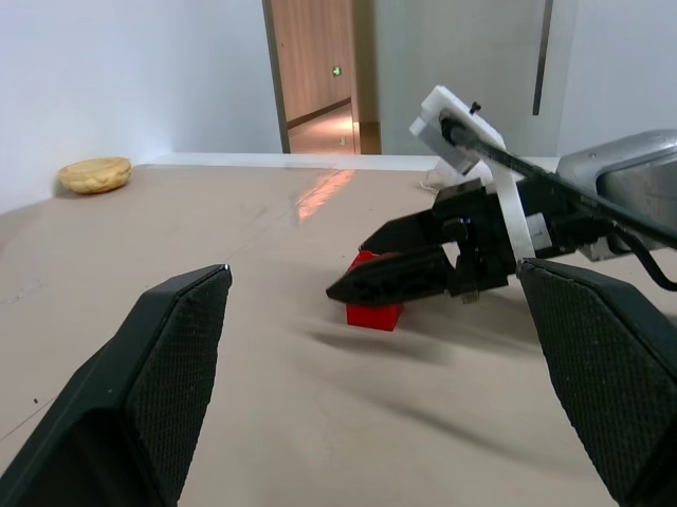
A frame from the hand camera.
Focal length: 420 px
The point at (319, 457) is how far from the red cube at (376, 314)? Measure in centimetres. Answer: That's roughly 9.3cm.
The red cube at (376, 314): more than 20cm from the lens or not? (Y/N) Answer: Y
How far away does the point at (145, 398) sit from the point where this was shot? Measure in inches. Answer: Looks like 2.4in.
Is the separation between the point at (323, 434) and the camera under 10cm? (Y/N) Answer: N
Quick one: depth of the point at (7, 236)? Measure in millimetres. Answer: Maybe 496mm.
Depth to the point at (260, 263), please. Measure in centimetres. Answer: The camera is 36.4cm from the point at (260, 263).
